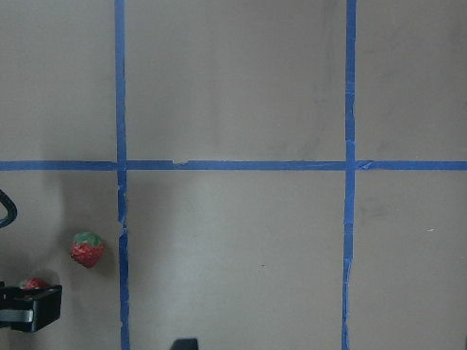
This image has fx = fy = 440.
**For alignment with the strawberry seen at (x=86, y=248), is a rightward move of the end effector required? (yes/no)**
no

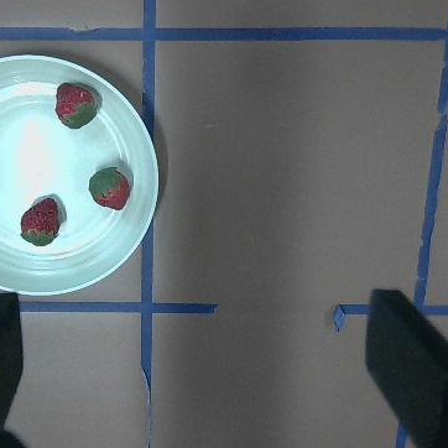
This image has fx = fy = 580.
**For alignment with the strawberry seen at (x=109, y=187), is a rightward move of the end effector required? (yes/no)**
no

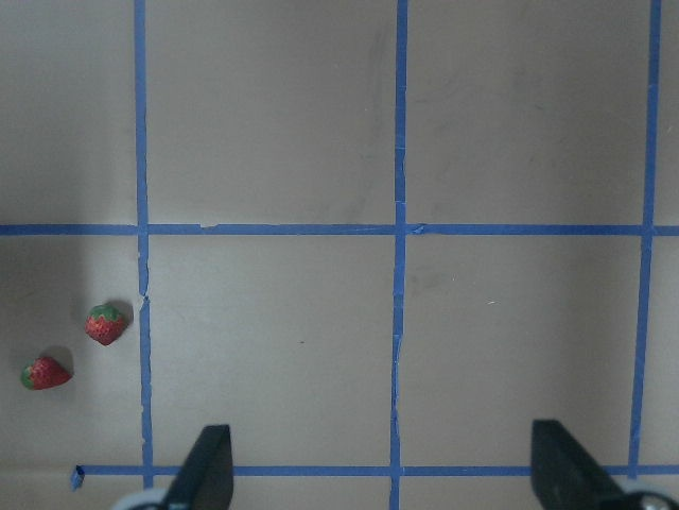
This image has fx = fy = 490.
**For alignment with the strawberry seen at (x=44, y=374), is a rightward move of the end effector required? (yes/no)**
no

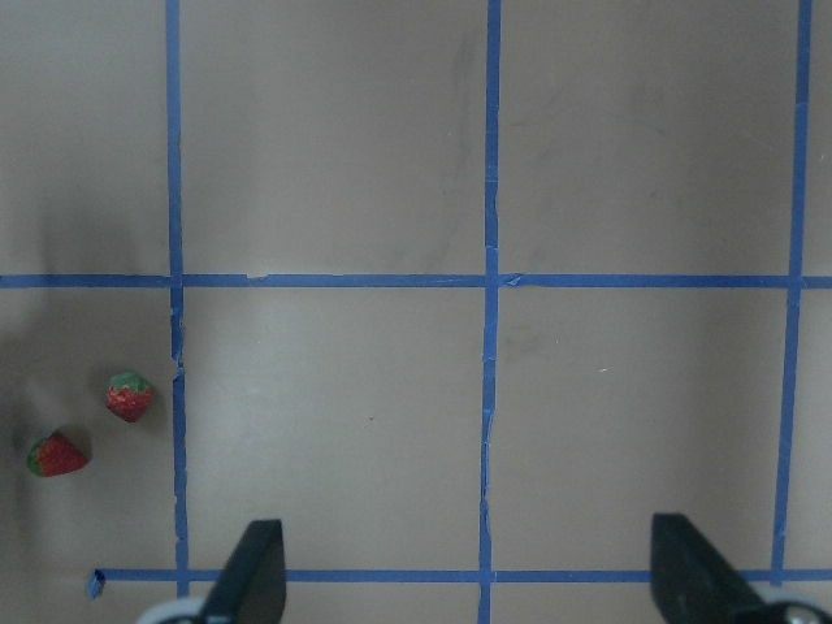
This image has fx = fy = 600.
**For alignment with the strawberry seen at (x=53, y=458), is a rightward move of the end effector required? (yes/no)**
no

